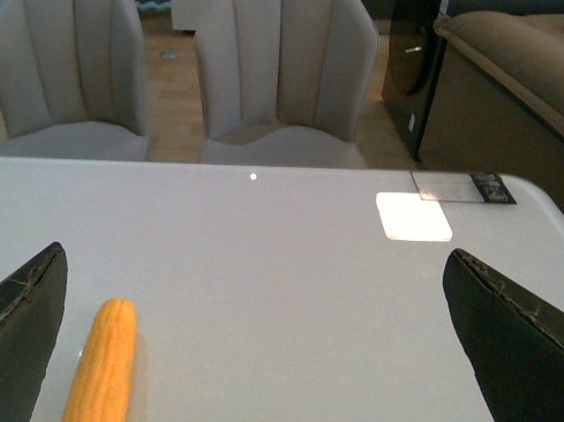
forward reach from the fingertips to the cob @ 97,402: 15.0 cm
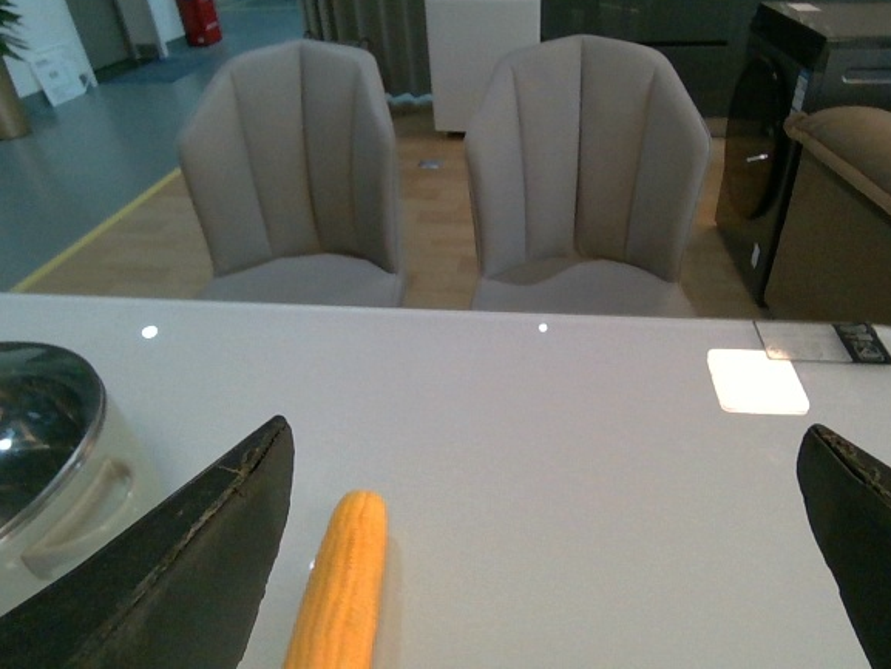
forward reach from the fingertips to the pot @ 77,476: 19.5 cm
